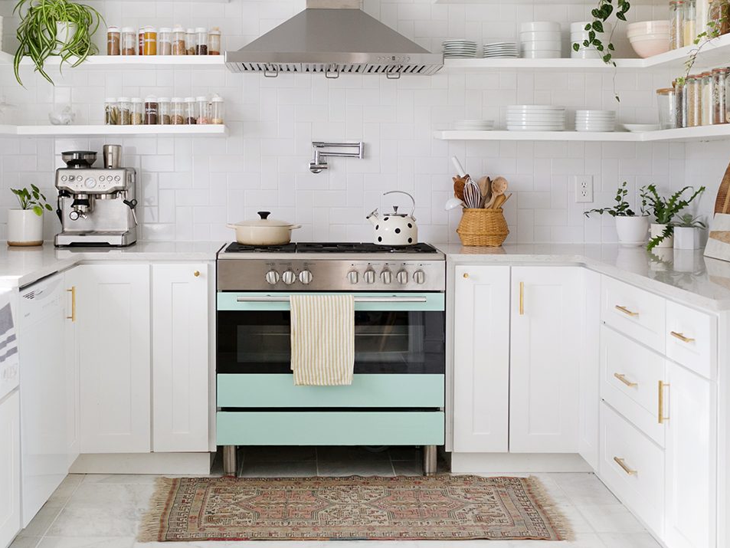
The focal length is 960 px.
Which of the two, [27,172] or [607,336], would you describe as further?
[27,172]

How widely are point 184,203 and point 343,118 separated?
2.68 feet

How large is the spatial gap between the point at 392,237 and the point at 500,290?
0.49 meters

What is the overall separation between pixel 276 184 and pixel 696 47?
1.84 m

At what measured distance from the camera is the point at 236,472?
389cm

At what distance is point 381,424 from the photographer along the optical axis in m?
3.78

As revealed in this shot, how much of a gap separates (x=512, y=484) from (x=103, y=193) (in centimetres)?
207

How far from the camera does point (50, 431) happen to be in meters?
3.28

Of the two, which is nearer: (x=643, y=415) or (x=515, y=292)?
(x=643, y=415)

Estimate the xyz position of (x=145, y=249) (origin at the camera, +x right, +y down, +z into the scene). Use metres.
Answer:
(-0.89, -0.10, 3.86)

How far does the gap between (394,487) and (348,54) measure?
5.60ft

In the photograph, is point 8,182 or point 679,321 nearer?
point 679,321

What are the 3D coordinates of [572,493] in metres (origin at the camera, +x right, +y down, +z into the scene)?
(0.80, 0.84, 3.71)

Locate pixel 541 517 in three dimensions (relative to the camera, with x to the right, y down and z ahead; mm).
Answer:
(625, 865, 3427)

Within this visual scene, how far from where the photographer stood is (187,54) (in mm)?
4106

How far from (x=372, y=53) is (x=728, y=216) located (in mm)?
1498

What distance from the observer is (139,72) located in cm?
426

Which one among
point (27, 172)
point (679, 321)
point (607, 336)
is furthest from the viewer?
point (27, 172)

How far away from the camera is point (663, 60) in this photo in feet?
12.8

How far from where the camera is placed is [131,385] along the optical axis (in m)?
3.74

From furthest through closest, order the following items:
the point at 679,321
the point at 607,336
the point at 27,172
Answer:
the point at 27,172 → the point at 607,336 → the point at 679,321

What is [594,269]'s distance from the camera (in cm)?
368

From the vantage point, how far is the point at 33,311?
3085 mm
